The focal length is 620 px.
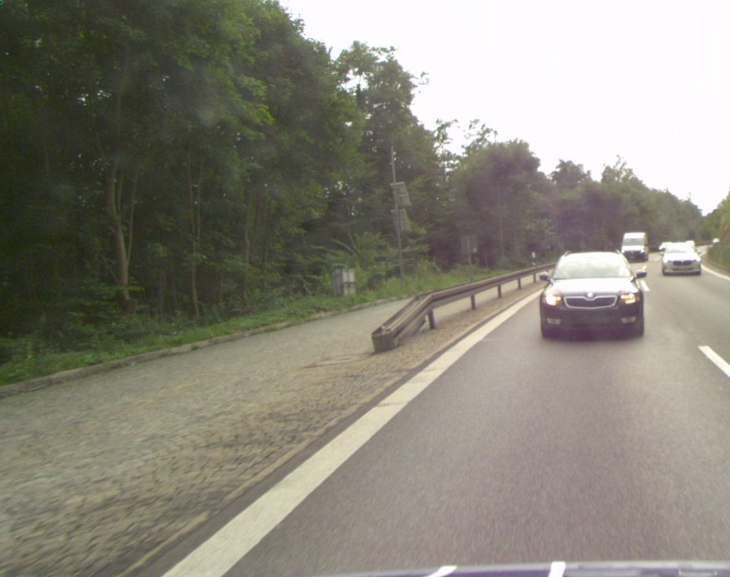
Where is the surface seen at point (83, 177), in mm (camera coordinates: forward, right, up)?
(28486, -10190, 4423)

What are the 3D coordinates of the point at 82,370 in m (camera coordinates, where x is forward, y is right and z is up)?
(14.49, -5.09, -1.52)

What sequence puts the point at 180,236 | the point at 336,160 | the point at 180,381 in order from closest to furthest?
the point at 180,381 < the point at 180,236 < the point at 336,160

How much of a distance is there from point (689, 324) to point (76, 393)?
1114cm

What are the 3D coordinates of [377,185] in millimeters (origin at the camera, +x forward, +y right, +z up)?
(51547, 1436, 8235)

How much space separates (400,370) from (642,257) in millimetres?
46669

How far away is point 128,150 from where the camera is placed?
19.0 m

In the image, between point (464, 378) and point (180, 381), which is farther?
point (180, 381)

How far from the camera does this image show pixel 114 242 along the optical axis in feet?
64.2

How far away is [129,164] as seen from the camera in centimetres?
1916

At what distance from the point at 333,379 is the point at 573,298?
14.8 feet

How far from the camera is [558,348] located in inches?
386

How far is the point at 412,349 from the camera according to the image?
36.8ft

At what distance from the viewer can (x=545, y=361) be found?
8836 mm

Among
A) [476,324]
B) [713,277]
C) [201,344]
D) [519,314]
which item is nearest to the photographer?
[476,324]

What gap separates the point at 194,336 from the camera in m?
19.8

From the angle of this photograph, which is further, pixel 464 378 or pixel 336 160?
pixel 336 160

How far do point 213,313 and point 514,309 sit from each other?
10710 millimetres

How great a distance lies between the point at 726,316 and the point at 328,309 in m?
15.2

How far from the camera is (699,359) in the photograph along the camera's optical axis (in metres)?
8.01

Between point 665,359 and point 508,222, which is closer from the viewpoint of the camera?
point 665,359

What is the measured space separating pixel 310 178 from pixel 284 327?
11.2 metres

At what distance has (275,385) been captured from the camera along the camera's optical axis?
9.81 meters
